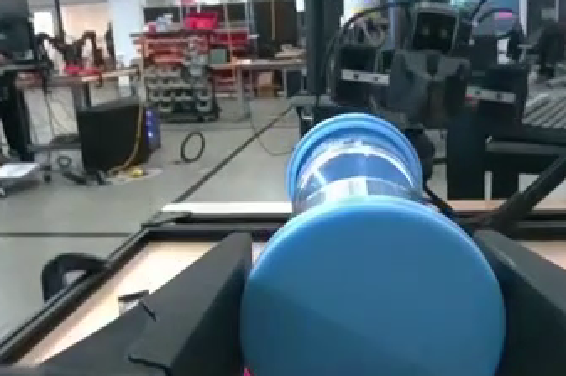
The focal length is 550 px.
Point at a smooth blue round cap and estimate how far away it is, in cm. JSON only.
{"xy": [372, 314], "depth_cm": 8.3}
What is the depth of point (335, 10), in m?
1.22
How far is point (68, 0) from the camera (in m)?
5.27
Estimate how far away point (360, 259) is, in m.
0.08
